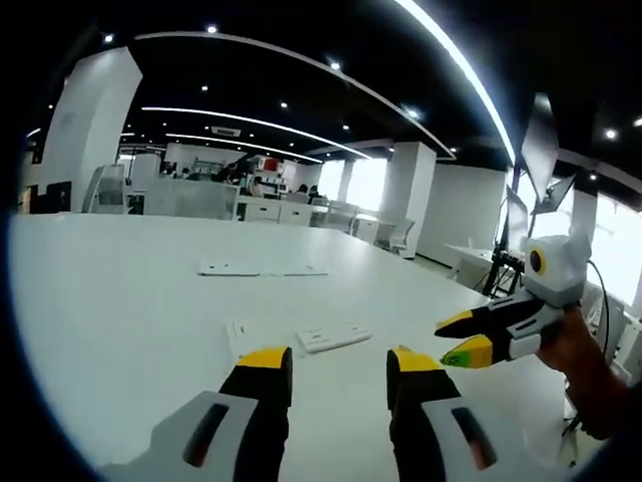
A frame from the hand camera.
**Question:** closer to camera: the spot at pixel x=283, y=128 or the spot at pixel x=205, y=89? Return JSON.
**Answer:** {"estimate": "spot at pixel x=205, y=89"}

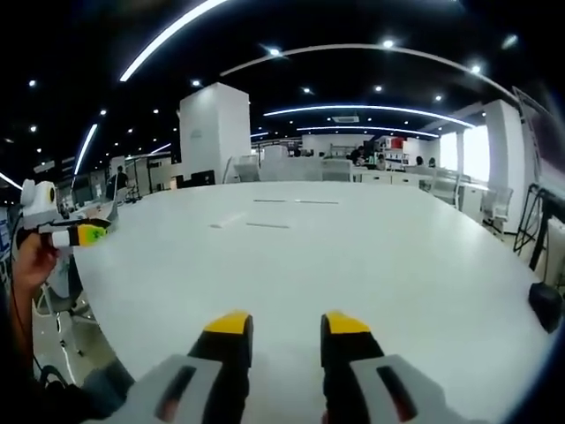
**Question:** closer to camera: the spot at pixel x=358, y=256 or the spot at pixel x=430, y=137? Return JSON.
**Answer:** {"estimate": "spot at pixel x=358, y=256"}

